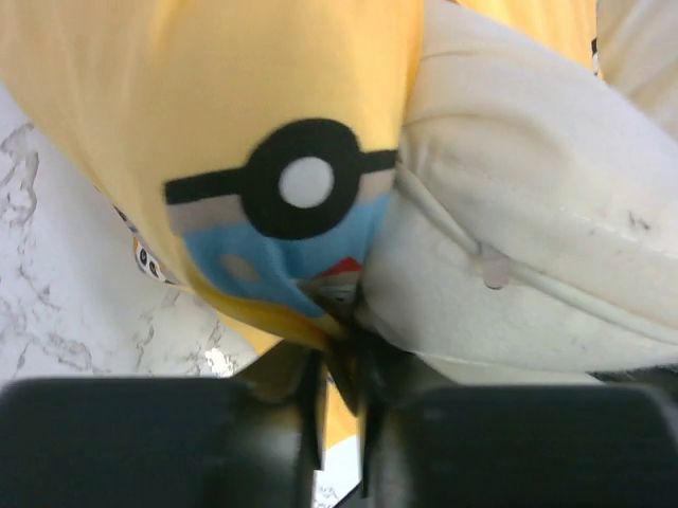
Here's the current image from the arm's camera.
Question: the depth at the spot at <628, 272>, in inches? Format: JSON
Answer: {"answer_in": 2.7}

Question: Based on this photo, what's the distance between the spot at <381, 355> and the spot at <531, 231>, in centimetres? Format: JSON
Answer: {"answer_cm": 3.7}

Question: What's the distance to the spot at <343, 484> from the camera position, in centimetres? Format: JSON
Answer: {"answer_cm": 28.1}

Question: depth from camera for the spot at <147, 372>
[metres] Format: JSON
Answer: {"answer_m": 0.210}

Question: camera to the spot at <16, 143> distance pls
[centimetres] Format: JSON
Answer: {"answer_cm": 18.1}

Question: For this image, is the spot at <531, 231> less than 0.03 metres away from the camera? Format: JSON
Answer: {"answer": false}

